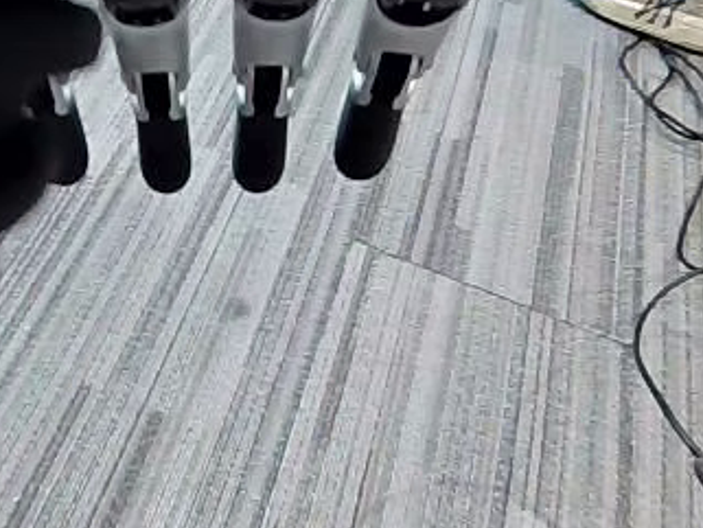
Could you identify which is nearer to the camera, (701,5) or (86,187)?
(86,187)

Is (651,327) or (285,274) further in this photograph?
(651,327)

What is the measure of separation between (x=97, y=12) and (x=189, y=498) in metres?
0.57

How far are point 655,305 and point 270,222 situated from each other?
45.5 centimetres

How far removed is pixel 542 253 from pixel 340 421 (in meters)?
0.34

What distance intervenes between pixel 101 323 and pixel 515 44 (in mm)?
712

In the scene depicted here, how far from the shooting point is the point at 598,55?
1.08 meters

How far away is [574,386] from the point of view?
757 mm

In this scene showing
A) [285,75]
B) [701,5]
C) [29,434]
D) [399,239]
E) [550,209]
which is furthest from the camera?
[701,5]

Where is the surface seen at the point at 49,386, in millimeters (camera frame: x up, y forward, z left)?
(-113, 596, 279)

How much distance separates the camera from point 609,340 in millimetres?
803

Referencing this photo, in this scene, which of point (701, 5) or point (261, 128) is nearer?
point (261, 128)

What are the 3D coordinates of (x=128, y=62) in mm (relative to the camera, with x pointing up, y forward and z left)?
(48, 162, 53)

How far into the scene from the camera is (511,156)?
0.92m

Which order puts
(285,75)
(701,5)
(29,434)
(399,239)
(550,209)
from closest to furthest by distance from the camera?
(285,75)
(29,434)
(399,239)
(550,209)
(701,5)

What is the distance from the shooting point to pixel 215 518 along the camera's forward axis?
57.4 centimetres

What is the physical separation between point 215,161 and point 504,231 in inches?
13.74

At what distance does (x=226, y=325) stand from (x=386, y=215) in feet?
0.79

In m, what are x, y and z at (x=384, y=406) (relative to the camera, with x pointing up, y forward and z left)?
(-0.141, 0.679, -0.032)

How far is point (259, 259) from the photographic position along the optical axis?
2.409ft

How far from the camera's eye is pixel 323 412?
25.85 inches

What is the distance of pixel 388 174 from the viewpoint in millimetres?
849

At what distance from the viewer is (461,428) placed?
2.264 feet
